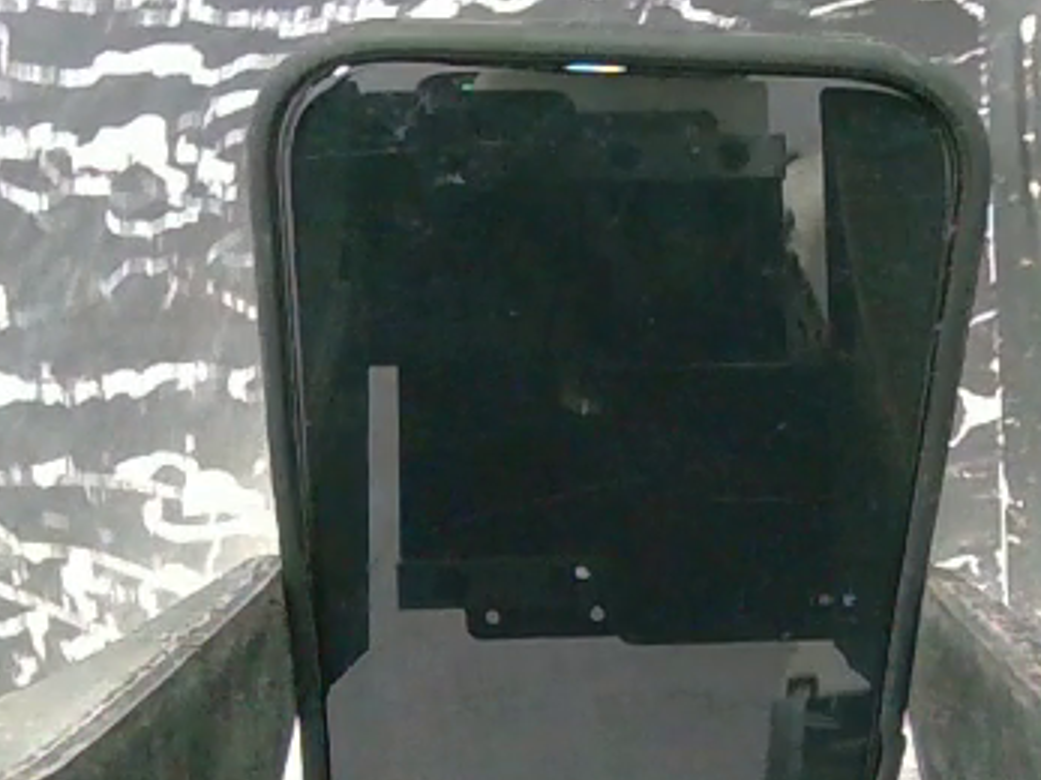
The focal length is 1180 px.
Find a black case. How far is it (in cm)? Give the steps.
Location: (616, 589)
Opposite edges: (283, 558), (925, 567)
Apparent size = sqrt((925 - 283)^2 + (567 - 558)^2) = 642 px
Real size: about 7.1 cm
Distance from the camera = focal length * real size / apparent size = 1180 * 7.1 / 642 = 13.0 cm
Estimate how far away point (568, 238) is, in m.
0.12
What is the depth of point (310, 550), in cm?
12.9
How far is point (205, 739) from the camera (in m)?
0.11
